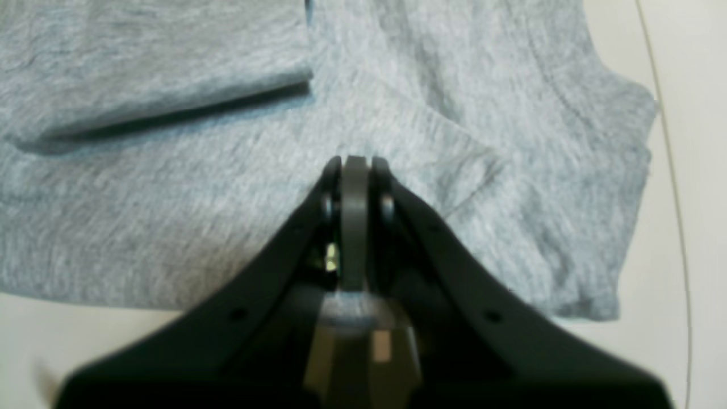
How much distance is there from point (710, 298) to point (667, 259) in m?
0.025

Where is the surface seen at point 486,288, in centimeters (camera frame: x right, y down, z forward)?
(2.5, 1.7, 6.3)

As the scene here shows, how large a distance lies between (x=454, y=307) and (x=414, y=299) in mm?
23

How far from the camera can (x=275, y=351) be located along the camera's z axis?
62mm

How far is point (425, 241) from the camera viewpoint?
0.252 feet

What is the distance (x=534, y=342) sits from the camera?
2.03 inches

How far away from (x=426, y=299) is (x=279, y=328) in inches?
1.33

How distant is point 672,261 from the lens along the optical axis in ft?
0.460

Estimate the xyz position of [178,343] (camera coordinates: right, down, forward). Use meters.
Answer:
(-0.030, 0.023, 0.050)

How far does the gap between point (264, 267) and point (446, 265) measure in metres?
0.040

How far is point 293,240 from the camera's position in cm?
7.9

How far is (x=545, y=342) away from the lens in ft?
0.170

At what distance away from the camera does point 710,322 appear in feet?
0.445

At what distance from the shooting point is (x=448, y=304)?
62mm
